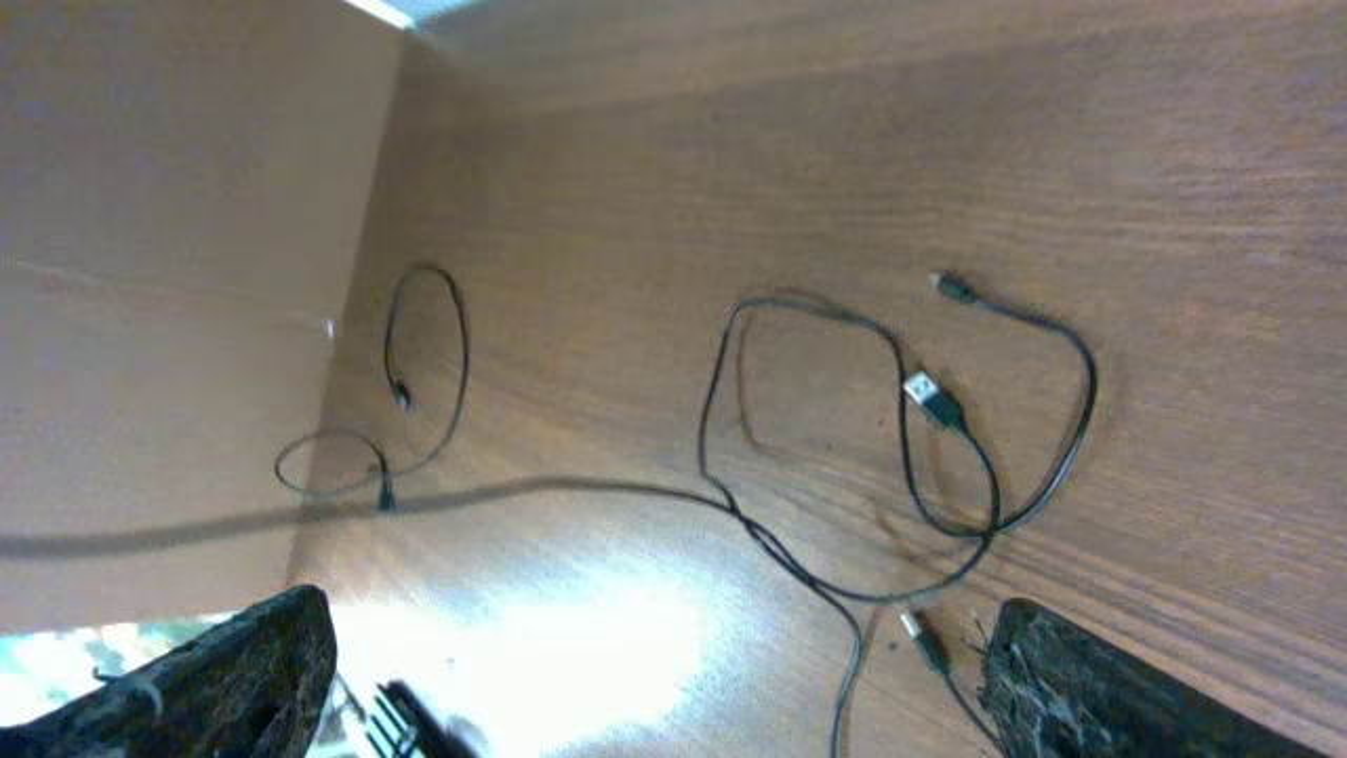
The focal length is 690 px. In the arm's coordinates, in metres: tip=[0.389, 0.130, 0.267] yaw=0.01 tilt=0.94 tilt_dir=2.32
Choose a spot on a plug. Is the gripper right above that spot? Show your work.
Plug: pixel (941, 409)
Going straight down, the gripper lands at: (1103, 559)
Error right in the image ≈ -0.063 m
Error up in the image ≈ 0.072 m
Image right, in the arm's axes = (cos(yaw), sin(yaw)) = (cos(0.01), sin(0.01)) = (1.000, 0.010)
Image up, in the arm's axes = (-sin(yaw), cos(yaw)) = (-0.010, 1.000)
Move = error right * image right + error up * image up = -0.063 * (1.000, 0.010) + 0.072 * (-0.010, 1.000) = (-0.064, 0.071) m
Goal = tip + move = (0.389, 0.130) + (-0.064, 0.071) = (0.325, 0.201) m
Length of the move = sqrt((-0.064)^2 + 0.071^2) = 0.096 m
Lined up (within 0.02 m)? 0.096 >= 0.02, so no
